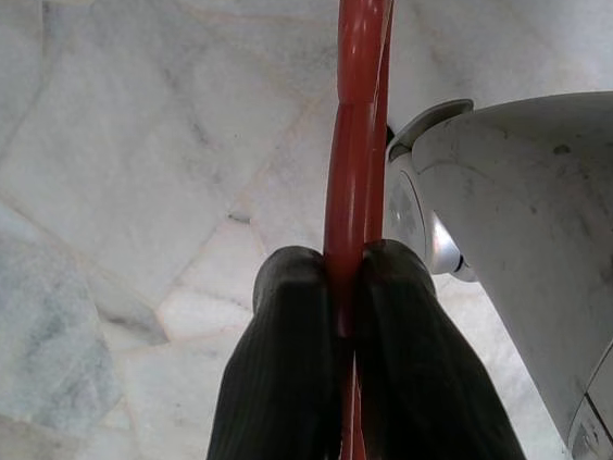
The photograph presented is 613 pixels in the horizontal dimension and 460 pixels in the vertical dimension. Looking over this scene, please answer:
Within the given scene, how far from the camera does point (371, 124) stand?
0.087m

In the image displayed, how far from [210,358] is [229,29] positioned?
487mm

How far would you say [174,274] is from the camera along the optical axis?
67.0 centimetres

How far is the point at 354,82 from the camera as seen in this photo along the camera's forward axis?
85 millimetres

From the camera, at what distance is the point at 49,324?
71.0cm

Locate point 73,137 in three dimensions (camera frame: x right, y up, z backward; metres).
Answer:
(-0.340, 0.135, -0.638)

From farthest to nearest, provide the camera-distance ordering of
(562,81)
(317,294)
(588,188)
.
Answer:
1. (562,81)
2. (588,188)
3. (317,294)

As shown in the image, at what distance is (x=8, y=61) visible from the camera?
0.622 meters

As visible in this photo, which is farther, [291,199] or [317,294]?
[291,199]

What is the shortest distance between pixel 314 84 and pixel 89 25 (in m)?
0.321

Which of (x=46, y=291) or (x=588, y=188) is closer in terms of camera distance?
(x=588, y=188)

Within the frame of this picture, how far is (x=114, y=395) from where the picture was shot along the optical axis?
2.396ft

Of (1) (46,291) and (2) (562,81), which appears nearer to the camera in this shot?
(2) (562,81)

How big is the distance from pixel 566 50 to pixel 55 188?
735 millimetres

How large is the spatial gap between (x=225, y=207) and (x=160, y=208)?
0.099 meters

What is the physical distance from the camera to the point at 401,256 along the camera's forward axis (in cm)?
8.4

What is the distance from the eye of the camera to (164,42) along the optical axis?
597 millimetres

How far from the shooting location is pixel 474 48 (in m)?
0.565

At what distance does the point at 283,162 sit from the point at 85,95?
0.298 meters

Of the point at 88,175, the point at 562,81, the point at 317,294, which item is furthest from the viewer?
the point at 88,175

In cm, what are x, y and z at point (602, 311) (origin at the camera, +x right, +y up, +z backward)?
(7.1, -2.0, -10.5)

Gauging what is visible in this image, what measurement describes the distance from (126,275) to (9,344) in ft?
0.829

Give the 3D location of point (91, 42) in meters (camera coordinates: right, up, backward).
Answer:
(-0.297, 0.259, -0.606)
